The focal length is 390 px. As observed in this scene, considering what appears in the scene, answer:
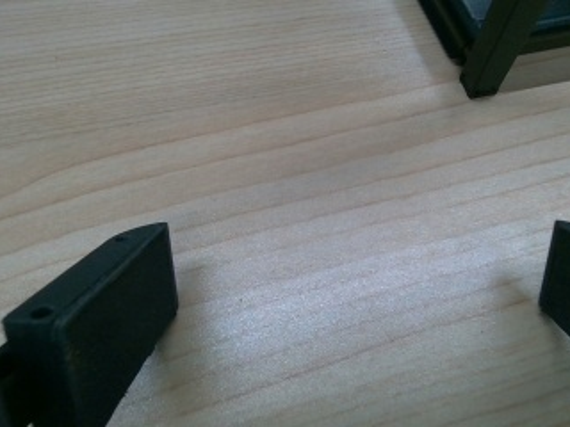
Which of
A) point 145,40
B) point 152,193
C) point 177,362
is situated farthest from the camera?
point 145,40

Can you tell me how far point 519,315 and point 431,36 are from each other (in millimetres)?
99

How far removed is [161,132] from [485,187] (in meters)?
0.096

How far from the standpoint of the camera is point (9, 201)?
0.109 metres

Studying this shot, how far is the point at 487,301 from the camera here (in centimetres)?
9.2

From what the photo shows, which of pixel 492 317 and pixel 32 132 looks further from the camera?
pixel 32 132

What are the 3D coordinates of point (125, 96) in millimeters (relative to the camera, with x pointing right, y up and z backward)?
(-50, 37, -125)

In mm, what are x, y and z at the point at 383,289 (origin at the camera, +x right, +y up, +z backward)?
(25, -19, -94)

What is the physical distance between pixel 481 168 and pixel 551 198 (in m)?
0.021

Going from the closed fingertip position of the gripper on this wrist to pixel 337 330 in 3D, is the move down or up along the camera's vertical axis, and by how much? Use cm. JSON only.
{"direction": "down", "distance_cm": 2.0}

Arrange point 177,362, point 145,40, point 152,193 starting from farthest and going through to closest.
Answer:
point 145,40
point 152,193
point 177,362

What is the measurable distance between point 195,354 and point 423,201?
7.0 centimetres

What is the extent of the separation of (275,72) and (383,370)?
3.80 inches

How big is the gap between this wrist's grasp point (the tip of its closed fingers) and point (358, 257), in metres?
0.014

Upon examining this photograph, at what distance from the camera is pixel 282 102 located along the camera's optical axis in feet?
0.402

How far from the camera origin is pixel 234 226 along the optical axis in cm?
10.4

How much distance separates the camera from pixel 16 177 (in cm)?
11.2

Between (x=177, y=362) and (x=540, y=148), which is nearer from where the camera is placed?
(x=177, y=362)

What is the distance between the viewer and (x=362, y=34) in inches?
5.32

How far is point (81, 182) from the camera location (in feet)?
0.365

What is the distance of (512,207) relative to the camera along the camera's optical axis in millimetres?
103

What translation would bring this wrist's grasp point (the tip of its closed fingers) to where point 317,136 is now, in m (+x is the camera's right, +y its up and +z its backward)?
(-0.009, 0.031, -0.004)

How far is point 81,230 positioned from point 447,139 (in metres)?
0.106

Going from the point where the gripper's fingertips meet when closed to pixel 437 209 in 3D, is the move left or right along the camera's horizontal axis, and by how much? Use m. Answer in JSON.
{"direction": "right", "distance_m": 0.023}

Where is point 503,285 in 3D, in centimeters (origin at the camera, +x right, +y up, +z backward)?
(5.5, -1.8, -9.3)

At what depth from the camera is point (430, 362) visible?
0.086 metres

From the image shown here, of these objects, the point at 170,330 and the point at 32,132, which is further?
the point at 32,132
